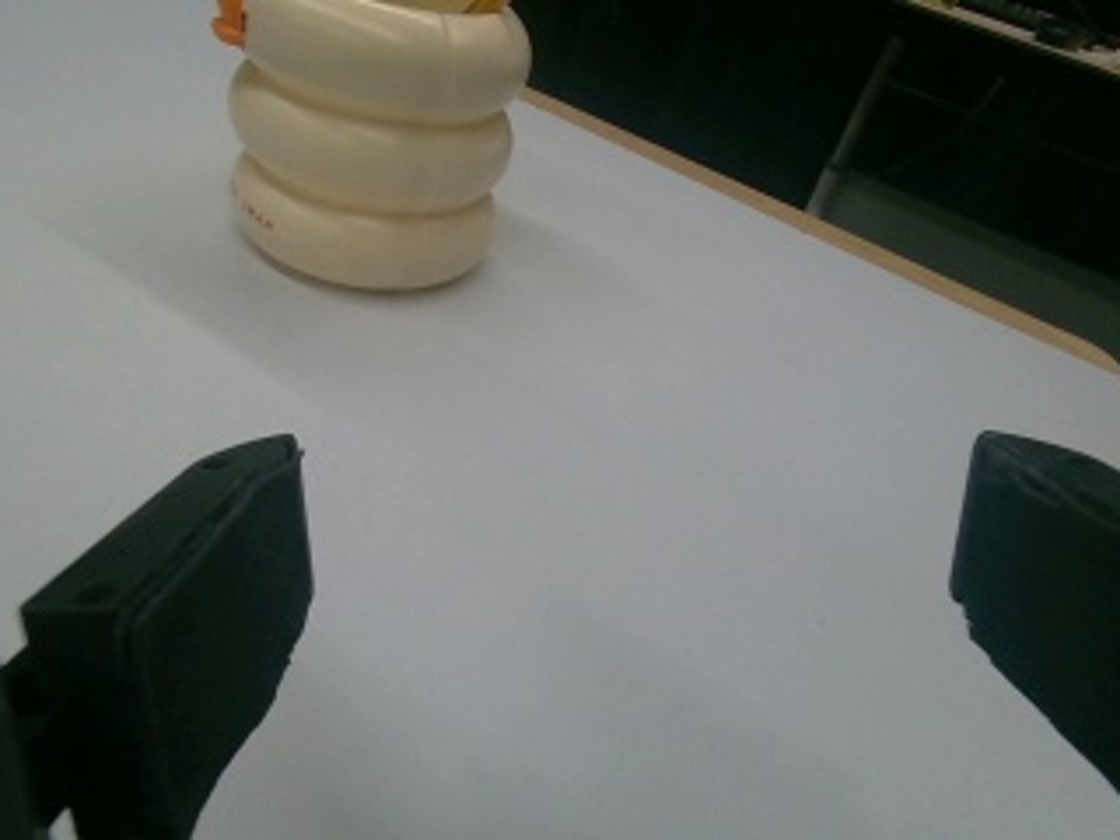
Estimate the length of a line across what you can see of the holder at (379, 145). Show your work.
Real size ≈ 9.2 cm
Edges: (243, 145), (509, 145)
Apparent size = 509 − 243 = 266 px
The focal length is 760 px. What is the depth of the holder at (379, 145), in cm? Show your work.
Distance from the camera = focal length × real size ÷ apparent size = 760 × 9.2 ÷ 266 = 26.3 cm
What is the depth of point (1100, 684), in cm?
7.3
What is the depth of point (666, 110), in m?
1.767
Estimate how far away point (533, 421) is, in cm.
25.4
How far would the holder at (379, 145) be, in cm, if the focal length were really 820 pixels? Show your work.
Distance from the camera = focal length × real size ÷ apparent size = 820 × 9.2 ÷ 266 = 28.4 cm
